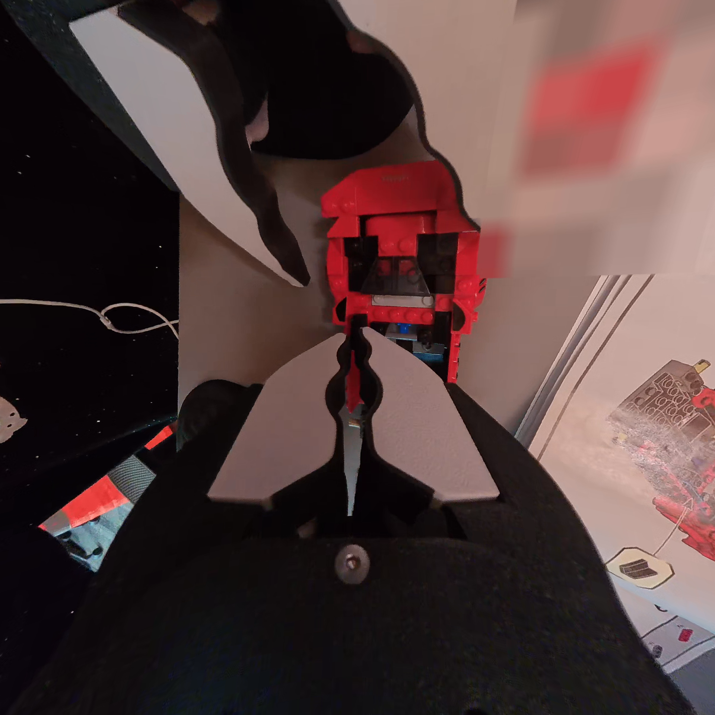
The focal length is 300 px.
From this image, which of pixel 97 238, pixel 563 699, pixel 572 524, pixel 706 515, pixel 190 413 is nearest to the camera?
pixel 563 699

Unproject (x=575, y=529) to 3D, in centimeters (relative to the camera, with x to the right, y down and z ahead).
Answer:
(4.2, 3.3, 5.8)

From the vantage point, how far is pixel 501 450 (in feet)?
0.242

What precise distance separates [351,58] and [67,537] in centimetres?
326.6

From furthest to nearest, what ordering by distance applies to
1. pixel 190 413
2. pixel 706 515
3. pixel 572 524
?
pixel 190 413
pixel 706 515
pixel 572 524

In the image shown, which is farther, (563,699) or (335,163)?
(335,163)

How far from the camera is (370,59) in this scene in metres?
0.127

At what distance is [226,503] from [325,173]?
0.507ft

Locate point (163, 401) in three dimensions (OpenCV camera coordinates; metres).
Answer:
(-0.171, 0.039, 0.263)

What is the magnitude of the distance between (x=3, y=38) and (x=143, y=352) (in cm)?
16.7

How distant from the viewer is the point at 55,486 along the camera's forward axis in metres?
0.215

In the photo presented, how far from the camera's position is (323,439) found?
77 mm

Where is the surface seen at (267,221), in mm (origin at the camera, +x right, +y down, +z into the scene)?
(-33, -50, 109)

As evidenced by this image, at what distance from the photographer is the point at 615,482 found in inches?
5.22

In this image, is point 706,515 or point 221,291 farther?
point 221,291

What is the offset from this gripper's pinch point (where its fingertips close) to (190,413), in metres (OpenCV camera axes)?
(-0.125, 0.052, 0.083)

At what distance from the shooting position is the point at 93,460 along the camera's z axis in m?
0.239

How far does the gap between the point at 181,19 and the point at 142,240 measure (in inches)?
6.36

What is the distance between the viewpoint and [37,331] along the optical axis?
16.8 cm

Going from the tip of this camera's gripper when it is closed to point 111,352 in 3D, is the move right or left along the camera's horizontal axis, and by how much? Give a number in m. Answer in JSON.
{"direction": "left", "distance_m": 0.170}

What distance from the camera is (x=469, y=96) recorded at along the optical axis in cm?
6.5

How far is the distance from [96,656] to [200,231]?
0.675 ft

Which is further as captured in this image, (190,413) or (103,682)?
(190,413)

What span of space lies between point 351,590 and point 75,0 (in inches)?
5.12

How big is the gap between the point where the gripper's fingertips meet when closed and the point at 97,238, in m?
0.169

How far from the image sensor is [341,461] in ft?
0.253

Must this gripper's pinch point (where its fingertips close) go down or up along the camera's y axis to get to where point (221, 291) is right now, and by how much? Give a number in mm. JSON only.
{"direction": "up", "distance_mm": 35}
